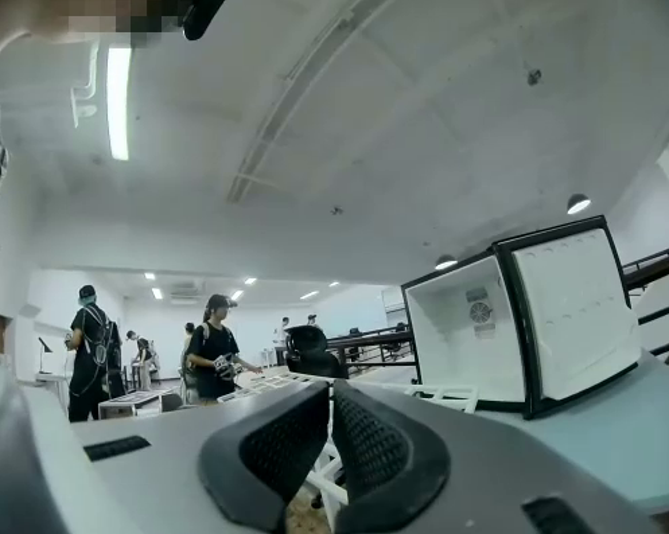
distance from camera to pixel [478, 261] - 52.6 cm
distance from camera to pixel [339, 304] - 492.6 cm
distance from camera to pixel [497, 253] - 44.7 cm
